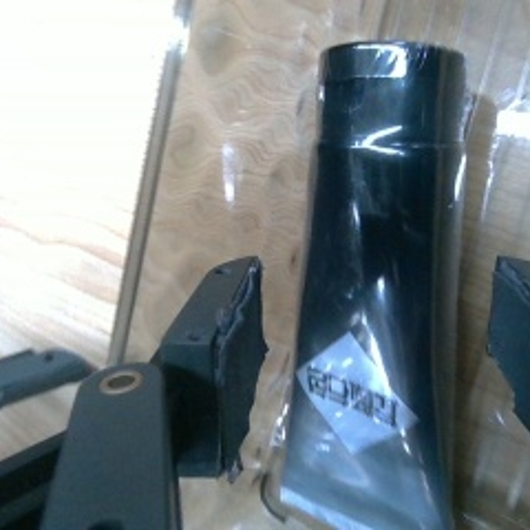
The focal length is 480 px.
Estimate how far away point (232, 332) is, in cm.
7.6
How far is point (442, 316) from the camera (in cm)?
12.2
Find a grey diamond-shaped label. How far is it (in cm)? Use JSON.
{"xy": [343, 380], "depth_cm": 13.2}
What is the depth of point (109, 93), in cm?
21.0
